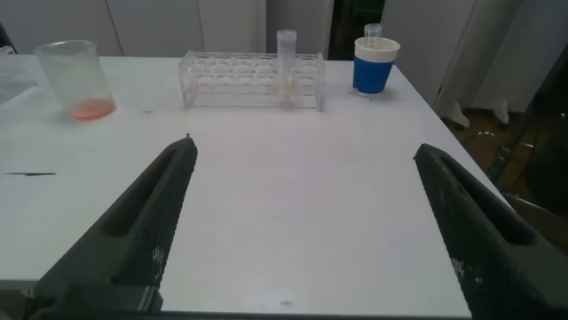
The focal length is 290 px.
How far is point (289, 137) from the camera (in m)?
0.432
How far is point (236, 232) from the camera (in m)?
0.299
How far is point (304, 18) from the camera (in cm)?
118.6
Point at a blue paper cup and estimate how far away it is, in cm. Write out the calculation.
Pixel: (375, 49)
Opposite edges: (374, 93), (377, 38)
Apparent size = √((377 - 374)² + (93 - 38)²) = 55 px
Actual size ≈ 9.8 cm
Depth = focal length · actual size / apparent size = 290 · 9.8 / 55 = 51.7 cm
